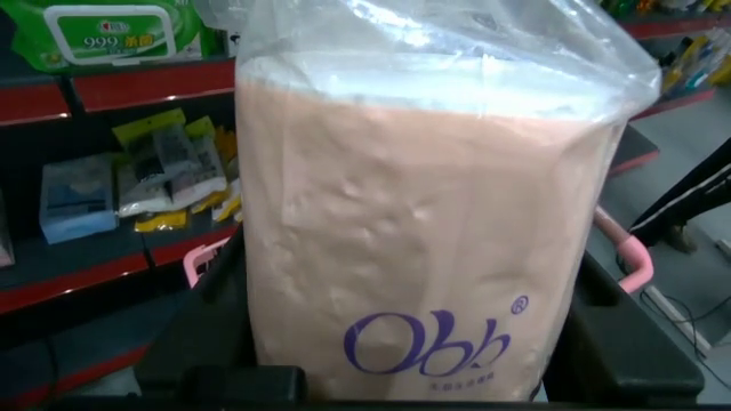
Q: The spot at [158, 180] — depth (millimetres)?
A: 809 mm.
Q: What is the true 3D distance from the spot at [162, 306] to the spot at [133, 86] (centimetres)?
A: 83.4 cm.
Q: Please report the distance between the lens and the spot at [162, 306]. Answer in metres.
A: 1.119 m.
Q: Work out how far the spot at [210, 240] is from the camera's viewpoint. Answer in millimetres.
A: 834 mm.
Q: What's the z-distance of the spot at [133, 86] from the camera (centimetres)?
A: 48.7 cm.
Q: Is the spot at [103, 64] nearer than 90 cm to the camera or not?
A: Yes.
